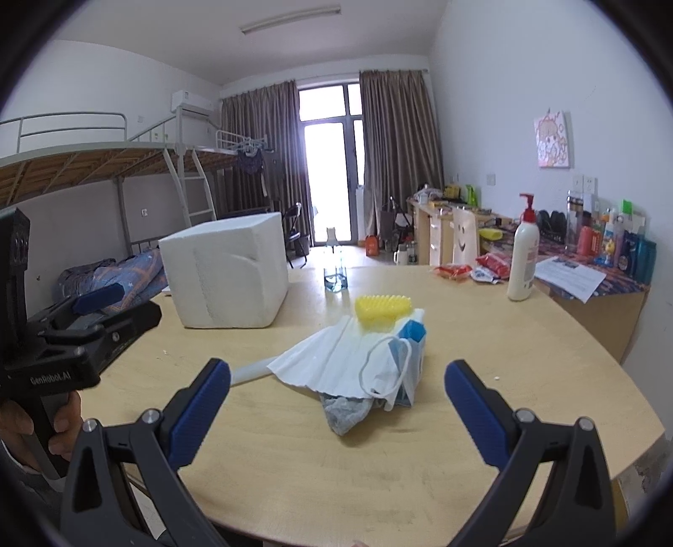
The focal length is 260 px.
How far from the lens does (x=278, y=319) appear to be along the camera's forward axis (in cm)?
41.6

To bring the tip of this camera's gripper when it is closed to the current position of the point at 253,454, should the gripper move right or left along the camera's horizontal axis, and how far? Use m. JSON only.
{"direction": "left", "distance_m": 0.074}

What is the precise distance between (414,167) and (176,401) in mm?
3794

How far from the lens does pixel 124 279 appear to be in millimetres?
1108

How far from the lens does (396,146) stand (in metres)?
3.16

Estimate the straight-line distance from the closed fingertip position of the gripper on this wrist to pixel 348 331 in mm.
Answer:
184

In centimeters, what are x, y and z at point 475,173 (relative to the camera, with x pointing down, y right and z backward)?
(-107.9, 132.0, -203.3)

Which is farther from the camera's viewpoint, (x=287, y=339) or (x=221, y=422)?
(x=287, y=339)

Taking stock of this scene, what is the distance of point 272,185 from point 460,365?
12.331 ft

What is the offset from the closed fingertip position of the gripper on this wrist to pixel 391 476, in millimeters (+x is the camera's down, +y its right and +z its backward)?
(111, 42, -29)

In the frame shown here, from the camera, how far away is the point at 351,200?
3734 mm

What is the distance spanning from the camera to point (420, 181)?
3.33 m

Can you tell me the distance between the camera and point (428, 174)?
3.23m

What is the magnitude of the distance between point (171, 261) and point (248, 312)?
0.498 ft

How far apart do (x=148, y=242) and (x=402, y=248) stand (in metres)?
2.64

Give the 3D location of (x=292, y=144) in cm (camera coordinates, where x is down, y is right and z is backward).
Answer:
(-210.1, -65.3, -337.8)

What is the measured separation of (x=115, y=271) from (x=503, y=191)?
2666 mm

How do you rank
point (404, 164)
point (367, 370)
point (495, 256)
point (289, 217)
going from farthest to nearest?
1. point (404, 164)
2. point (289, 217)
3. point (495, 256)
4. point (367, 370)

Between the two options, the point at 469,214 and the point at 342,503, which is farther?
the point at 469,214

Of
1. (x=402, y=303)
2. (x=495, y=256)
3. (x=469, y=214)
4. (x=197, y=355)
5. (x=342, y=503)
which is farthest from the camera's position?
(x=469, y=214)

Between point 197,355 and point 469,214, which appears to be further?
point 469,214

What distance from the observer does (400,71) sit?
2713 millimetres

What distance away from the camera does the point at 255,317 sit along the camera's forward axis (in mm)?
383

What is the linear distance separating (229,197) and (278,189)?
0.93 m

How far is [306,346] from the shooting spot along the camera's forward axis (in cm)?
31.4

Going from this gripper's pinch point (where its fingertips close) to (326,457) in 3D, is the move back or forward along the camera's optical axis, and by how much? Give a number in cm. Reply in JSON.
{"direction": "forward", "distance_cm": 5.2}

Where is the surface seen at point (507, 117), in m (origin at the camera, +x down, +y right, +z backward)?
(-1.178, 1.181, -1.202)
